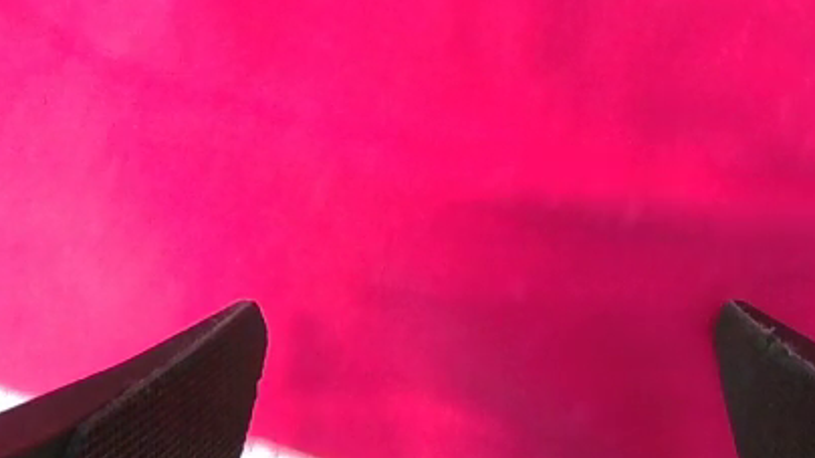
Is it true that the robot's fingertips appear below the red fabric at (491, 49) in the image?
Yes
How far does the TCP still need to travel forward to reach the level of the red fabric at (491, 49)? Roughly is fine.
About 0.04 m
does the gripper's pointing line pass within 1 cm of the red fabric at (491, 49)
No
